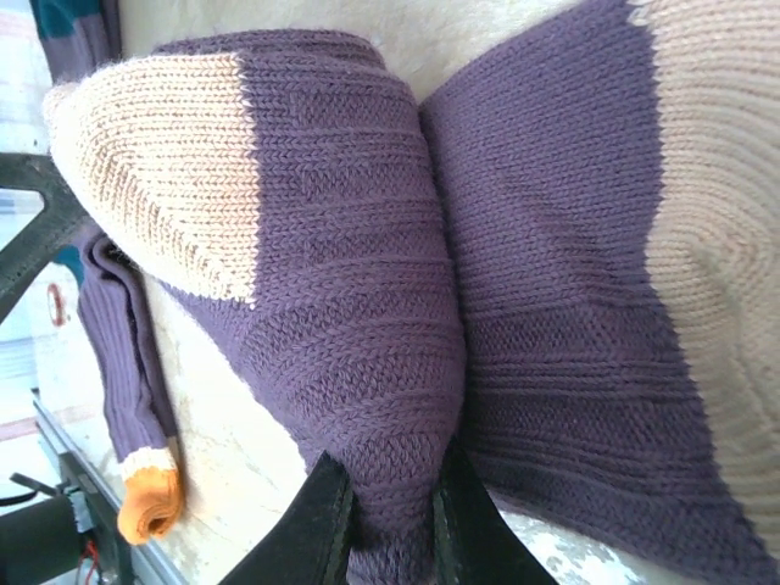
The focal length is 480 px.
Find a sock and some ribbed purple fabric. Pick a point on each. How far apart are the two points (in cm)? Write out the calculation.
Sock: at (112, 301), depth ≈ 26.4 cm
Ribbed purple fabric: at (347, 344), depth ≈ 8.0 cm
Offset across the image ≈ 14.5 cm
Depth offset = 26.4 − 8.0 = 18.4 cm
Straight-line distance = √(offset across the image² + depth offset²) = √(14.5² + 18.4²) = 23.4 cm
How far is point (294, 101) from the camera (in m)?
0.082
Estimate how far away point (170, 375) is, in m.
0.248
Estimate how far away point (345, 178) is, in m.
0.085
